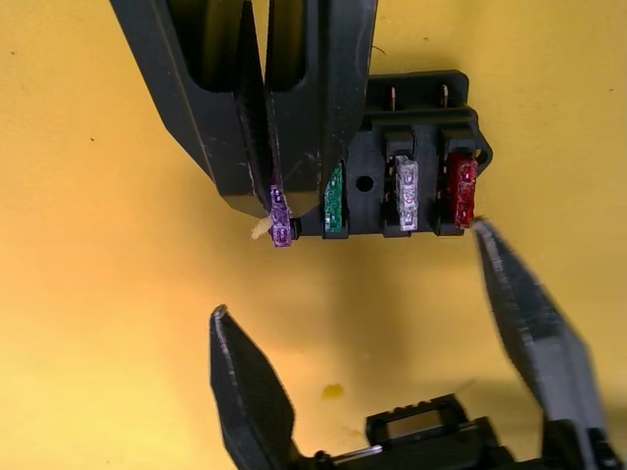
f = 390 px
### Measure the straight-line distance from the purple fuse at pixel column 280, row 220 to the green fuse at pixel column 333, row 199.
I get 0.8 inches.

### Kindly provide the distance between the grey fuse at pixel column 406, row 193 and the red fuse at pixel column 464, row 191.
My estimate is 0.7 inches.

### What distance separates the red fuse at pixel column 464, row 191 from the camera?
4.3 inches from the camera.

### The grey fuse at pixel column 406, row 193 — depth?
The grey fuse at pixel column 406, row 193 sits about 4.4 inches away.

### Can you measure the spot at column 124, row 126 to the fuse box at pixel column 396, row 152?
Around 3.6 inches, point to point.

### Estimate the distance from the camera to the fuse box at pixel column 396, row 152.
The camera is 4.3 inches from the fuse box at pixel column 396, row 152.

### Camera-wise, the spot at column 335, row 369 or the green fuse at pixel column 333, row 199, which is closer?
The green fuse at pixel column 333, row 199 is nearer the lens.

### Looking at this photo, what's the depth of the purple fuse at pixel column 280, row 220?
4.0 inches.

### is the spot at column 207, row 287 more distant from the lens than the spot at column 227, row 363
Yes

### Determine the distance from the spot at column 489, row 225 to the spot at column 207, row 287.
I get 4.4 inches.

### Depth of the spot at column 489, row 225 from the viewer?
Its depth is about 4.0 inches.

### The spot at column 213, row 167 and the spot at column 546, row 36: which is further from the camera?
The spot at column 546, row 36, it's more distant.

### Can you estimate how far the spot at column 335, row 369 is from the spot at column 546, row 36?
Just about 6.1 inches.

